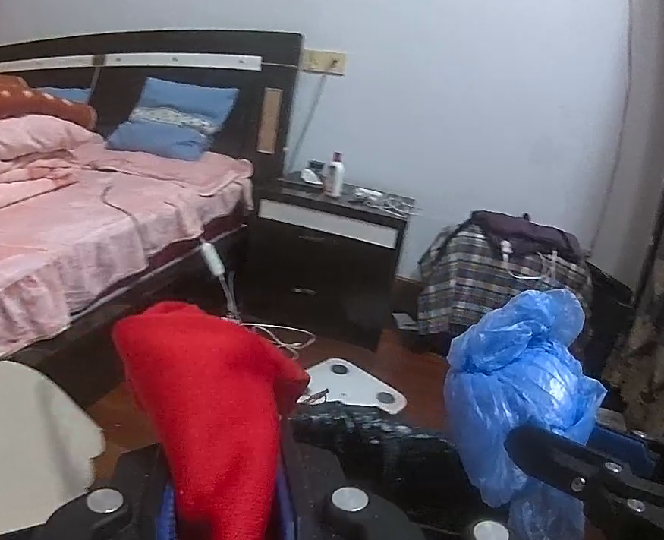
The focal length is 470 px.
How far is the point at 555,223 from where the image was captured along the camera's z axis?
1.656 meters

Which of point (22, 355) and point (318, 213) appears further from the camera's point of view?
point (318, 213)

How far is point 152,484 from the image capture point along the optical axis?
7.6 cm

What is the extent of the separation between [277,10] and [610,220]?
1523 mm

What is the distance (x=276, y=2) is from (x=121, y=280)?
1275 mm

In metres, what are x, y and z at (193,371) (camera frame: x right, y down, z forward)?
(-0.027, 0.021, 0.089)

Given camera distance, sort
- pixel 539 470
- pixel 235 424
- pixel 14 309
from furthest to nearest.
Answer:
pixel 14 309
pixel 539 470
pixel 235 424

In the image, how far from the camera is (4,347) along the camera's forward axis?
72.2 centimetres

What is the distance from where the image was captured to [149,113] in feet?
5.365

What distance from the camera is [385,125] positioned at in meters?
1.700

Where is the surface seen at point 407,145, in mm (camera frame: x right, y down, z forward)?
(296, -463, 1702)

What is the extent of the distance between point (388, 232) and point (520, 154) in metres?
0.662

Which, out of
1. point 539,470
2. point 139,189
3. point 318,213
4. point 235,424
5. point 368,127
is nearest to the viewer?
point 235,424

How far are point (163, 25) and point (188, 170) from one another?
2.741ft

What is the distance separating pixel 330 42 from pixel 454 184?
707 mm

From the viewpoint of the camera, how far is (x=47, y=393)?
1.299ft

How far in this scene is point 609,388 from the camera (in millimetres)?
1440

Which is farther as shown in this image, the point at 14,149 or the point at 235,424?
the point at 14,149

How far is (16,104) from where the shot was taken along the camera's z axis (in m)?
0.961

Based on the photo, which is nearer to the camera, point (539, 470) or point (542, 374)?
point (539, 470)

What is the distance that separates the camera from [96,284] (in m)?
0.975

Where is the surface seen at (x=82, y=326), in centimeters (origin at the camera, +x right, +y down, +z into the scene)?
(-55.4, 12.7, 92.8)

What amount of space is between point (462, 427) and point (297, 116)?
67.78 inches
